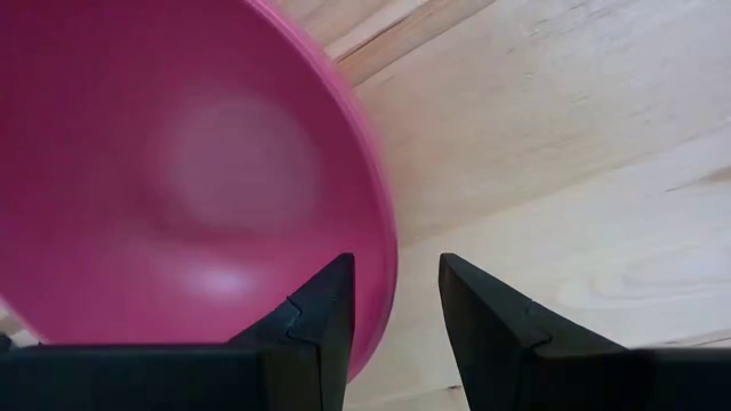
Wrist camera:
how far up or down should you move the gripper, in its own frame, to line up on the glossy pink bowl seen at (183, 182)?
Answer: Up: 0.5 cm.
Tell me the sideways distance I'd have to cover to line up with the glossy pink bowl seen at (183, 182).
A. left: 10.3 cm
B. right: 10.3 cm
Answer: A.
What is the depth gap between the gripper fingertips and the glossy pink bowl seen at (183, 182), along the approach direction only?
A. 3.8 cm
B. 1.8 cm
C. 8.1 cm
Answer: C.
